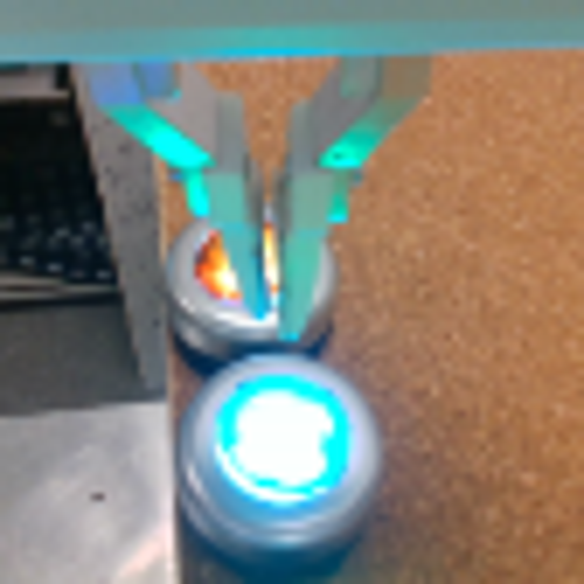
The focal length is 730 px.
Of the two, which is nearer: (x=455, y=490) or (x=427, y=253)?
(x=455, y=490)

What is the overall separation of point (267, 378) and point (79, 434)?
1.826ft

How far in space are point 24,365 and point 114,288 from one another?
27.1 cm

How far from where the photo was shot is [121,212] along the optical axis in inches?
49.52

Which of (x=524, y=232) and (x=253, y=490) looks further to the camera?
(x=524, y=232)

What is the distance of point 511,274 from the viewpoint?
336 mm

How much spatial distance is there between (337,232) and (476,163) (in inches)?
3.53

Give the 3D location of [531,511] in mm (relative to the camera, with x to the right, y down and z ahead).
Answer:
(85, 80, 269)

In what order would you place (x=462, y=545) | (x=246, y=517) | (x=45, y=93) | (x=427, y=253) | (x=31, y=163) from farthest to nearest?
(x=31, y=163), (x=45, y=93), (x=427, y=253), (x=462, y=545), (x=246, y=517)

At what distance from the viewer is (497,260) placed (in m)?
0.340

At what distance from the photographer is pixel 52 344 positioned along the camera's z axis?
5.777ft

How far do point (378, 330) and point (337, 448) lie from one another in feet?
0.290

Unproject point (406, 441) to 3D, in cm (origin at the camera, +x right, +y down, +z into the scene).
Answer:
(4.2, 5.8, 28.3)

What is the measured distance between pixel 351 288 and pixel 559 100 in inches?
7.26

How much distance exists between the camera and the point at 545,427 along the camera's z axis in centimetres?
28.9

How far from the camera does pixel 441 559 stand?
0.257 m

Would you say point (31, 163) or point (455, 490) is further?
point (31, 163)

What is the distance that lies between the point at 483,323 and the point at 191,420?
142 millimetres

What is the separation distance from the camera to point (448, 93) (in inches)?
16.31

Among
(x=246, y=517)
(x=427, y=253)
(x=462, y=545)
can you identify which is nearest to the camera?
(x=246, y=517)

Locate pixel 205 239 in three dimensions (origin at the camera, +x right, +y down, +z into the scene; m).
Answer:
(-0.037, -0.021, 0.287)

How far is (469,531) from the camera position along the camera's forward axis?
26.3 cm

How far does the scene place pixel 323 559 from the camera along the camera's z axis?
0.800 ft
